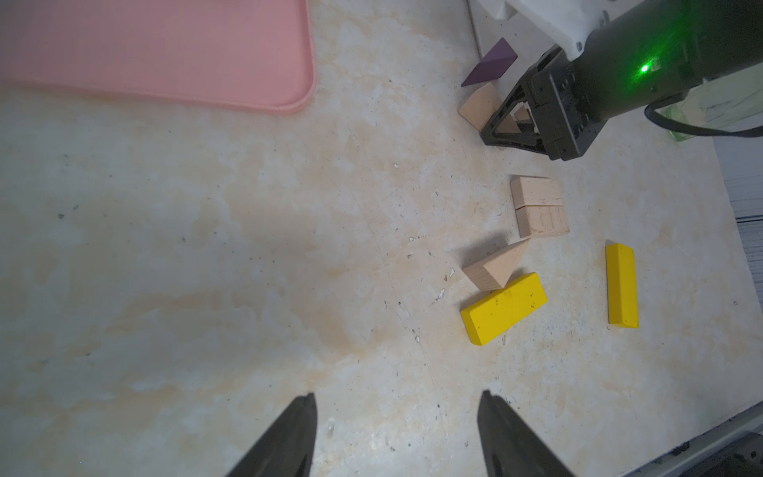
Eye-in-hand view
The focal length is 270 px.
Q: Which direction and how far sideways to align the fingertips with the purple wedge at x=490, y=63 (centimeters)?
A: right: 10.9
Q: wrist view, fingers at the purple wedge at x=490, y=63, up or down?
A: up
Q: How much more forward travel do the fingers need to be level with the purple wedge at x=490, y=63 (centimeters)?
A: 26.6
